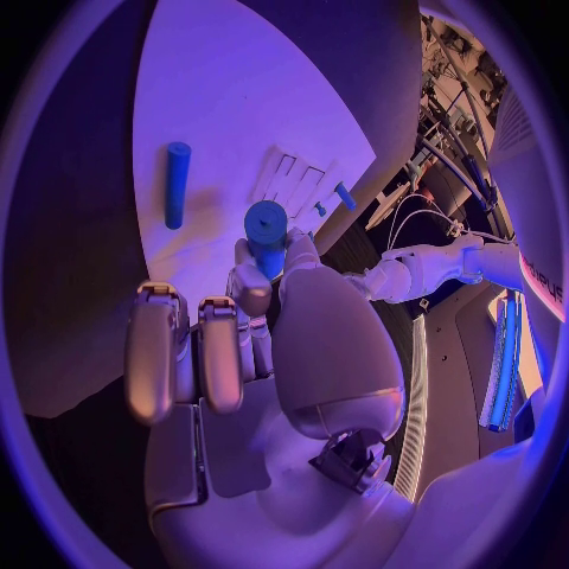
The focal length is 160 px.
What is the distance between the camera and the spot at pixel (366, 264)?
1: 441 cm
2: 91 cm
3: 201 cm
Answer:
3
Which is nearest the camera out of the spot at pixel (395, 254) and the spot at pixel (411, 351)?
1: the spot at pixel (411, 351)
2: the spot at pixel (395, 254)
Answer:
2
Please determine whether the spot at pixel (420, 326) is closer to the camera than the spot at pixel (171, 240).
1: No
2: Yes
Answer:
1
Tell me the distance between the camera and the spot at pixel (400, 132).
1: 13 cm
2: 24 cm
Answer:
2
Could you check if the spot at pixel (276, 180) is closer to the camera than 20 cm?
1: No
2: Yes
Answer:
2
